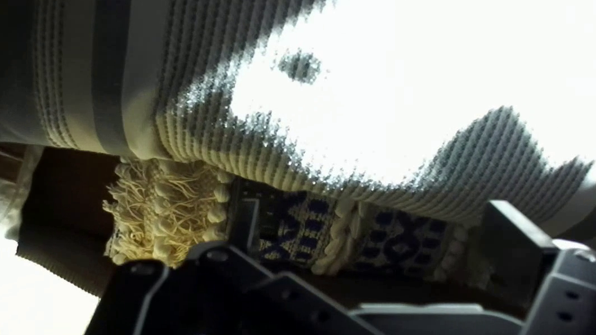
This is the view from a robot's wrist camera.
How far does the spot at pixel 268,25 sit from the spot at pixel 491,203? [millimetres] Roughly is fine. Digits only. 171
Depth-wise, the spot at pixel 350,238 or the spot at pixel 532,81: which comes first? spot at pixel 532,81
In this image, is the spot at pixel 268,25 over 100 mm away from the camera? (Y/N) Y
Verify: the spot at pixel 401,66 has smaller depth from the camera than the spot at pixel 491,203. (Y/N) N
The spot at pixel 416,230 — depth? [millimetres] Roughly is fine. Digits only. 437
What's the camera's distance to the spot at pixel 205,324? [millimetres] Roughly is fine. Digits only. 116
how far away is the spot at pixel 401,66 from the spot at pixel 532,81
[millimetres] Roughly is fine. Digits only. 90
